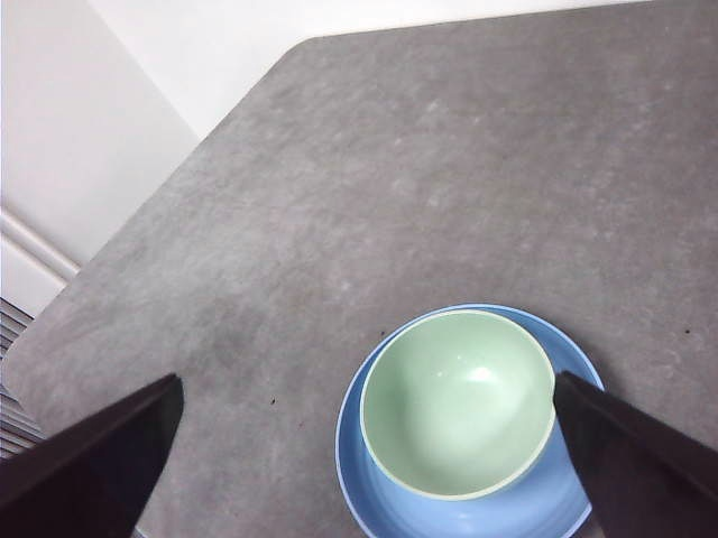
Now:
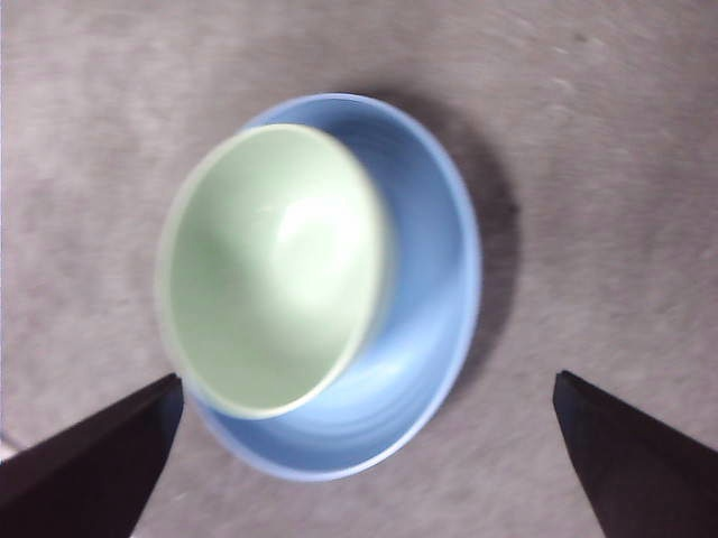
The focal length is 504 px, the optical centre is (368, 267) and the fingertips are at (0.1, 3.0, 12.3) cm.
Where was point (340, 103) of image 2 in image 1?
[517, 315]
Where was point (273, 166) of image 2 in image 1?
[463, 337]
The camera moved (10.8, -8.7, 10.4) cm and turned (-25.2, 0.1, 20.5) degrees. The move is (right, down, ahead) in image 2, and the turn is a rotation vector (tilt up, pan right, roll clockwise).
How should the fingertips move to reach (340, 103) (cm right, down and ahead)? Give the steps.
In image 1: (517, 315)
Lens distortion: small
With the camera's turn undone = (517, 315) rotated by (25.2, -0.1, -20.5) degrees = (494, 29)
Parallax in x = 494 - 340 = 154 px
Pixels from centre = 494 - 368 = 126 px
Depth = (focal length × move right - pixels from centre × move ahead) / parallax = (504 × 10.8 - 126 × 10.4) / 154 = (5443.2 - 1310.4) / 154 = 4132.8 / 154 = 26.8 cm
Right of the camera = (x - centre x) × depth / focal length = (340 - 368) × 26.8 / 504 = -1.5 cm
Down from the camera = (y - centre y) × depth / focal length = (103 - 267) × 26.8 / 504 = -8.7 cm
From the fingertips = (right, down, depth) - fingertips = (-1.5, -8.7, 26.8) - (0.1, 3.0, 12.3) = (-1.6, -11.7, 14.5) cm
Would the fingertips close on that exact spot? no
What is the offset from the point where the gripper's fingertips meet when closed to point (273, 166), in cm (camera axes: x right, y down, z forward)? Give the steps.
In image 1: (463, 337)
Lens distortion: small
With the camera's turn undone = (463, 337) rotated by (25.2, -0.1, -20.5) degrees = (445, 74)
Parallax in x = 445 - 273 = 172 px
Pixels from centre = 445 - 368 = 77 px
Depth = (focal length × move right - pixels from centre × move ahead) / parallax = (504 × 10.8 - 77 × 10.4) / 172 = (5443.2 - 800.8) / 172 = 4642.4 / 172 = 27.0 cm
Right of the camera = (x - centre x) × depth / focal length = (273 - 368) × 27.0 / 504 = -5.1 cm
Down from the camera = (y - centre y) × depth / focal length = (166 - 267) × 27.0 / 504 = -5.4 cm
From the fingertips = (right, down, depth) - fingertips = (-5.1, -5.4, 27.0) - (0.1, 3.0, 12.3) = (-5.2, -8.4, 14.7) cm
Would the fingertips close on that exact spot? no
